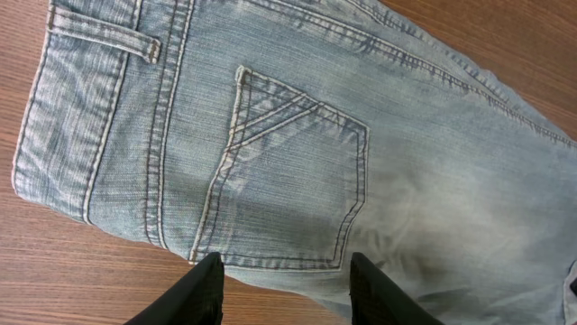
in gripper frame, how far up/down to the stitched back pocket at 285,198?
Shift 0.05 meters down.
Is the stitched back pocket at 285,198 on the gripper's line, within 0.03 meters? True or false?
False.
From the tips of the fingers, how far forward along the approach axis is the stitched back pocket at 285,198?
0.12 meters ahead.
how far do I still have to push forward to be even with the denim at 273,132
About 0.13 meters, forward only.
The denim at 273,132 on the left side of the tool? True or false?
True.
